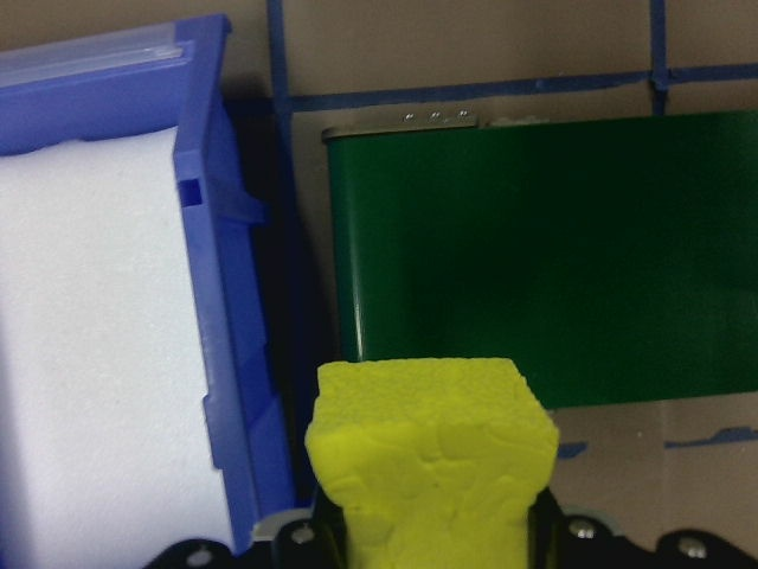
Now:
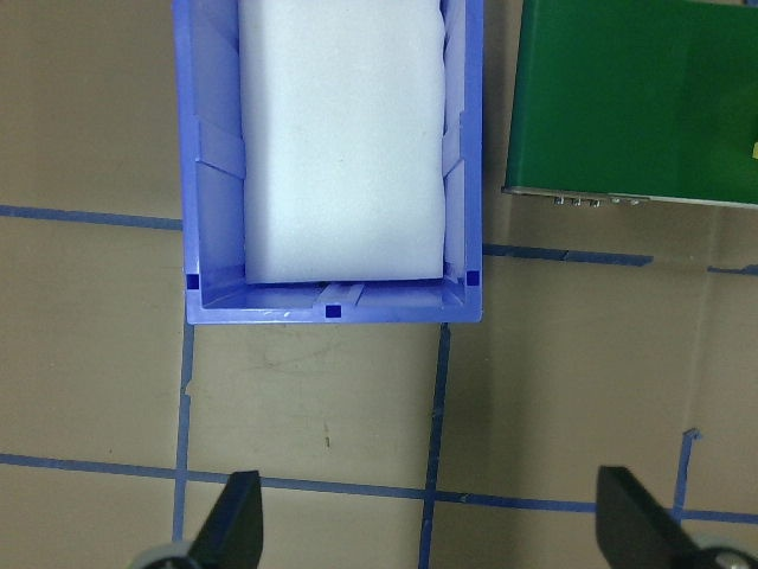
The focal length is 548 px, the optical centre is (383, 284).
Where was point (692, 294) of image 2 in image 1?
[650, 483]
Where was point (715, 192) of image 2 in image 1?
[649, 385]
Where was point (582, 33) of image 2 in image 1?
[413, 192]
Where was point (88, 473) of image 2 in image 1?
out of view
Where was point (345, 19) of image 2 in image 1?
[89, 208]
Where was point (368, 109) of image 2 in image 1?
[145, 325]
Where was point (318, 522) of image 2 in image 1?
out of view
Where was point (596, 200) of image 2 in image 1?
hidden
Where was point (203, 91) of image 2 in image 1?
out of view
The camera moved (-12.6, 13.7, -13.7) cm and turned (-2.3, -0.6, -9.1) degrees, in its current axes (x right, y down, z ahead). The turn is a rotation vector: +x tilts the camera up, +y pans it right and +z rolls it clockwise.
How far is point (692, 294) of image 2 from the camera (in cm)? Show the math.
Match in image 1: (650, 483)
Lens distortion: small
With the camera's turn undone = (650, 483) rotated by (2.3, 0.6, 9.1) degrees = (620, 499)
Shift in y = 499 − 294 = 205 px
Pixels from centre = 499 − 284 = 215 px
Depth = (focal length × move down − pixels from centre × move ahead) / shift = (548 × 13.7 − 215 × (-13.7)) / 205 = (7507.6 − (-2945.5)) / 205 = 10453.1 / 205 = 51.0 cm
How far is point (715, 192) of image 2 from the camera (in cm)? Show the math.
Match in image 1: (649, 385)
Lens distortion: small
With the camera's turn undone = (649, 385) rotated by (2.3, 0.6, 9.1) degrees = (636, 404)
Shift in y = 404 − 192 = 212 px
Pixels from centre = 404 − 284 = 120 px
Depth = (focal length × move down − pixels from centre × move ahead) / shift = (548 × 13.7 − 120 × (-13.7)) / 212 = (7507.6 − (-1644)) / 212 = 9151.6 / 212 = 43.2 cm
